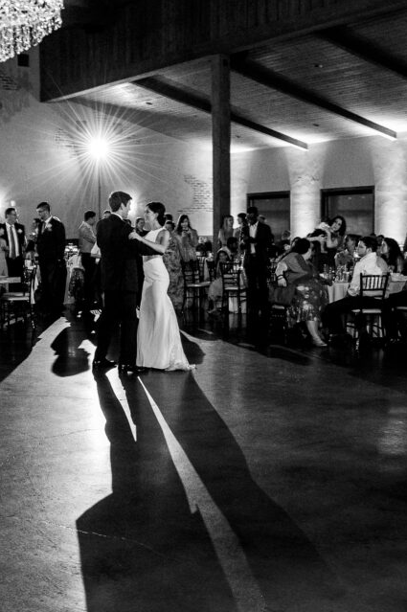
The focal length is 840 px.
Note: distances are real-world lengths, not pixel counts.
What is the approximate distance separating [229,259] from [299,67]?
4309mm

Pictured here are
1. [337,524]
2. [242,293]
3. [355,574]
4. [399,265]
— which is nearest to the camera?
[355,574]

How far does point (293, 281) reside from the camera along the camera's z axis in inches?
353

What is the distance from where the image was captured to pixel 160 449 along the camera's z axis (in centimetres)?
458

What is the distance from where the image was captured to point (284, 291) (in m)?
8.95

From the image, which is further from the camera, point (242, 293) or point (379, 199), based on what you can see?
point (379, 199)

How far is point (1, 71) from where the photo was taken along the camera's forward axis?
16520mm

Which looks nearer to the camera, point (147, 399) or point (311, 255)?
point (147, 399)

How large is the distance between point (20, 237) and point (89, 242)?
1446 mm

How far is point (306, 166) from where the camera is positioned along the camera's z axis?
18481 mm

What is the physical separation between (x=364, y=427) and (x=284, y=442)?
613 millimetres

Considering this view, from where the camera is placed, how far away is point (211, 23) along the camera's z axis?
13.0m

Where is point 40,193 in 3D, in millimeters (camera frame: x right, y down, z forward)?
(-3265, -2241, 17069)

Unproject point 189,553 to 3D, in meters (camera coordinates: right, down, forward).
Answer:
(-0.05, 0.91, 3.08)

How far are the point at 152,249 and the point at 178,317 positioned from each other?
4.86 m

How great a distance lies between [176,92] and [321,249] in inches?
261

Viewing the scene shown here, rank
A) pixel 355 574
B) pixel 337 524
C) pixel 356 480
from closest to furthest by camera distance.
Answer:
1. pixel 355 574
2. pixel 337 524
3. pixel 356 480

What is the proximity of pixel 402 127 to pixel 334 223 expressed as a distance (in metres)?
5.55

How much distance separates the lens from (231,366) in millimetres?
7458

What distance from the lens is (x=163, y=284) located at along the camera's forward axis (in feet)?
23.7

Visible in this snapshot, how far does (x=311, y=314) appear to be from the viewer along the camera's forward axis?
8.82m

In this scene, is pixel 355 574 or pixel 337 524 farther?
pixel 337 524

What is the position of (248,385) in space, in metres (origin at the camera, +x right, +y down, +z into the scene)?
(0.35, 0.62, 6.50)
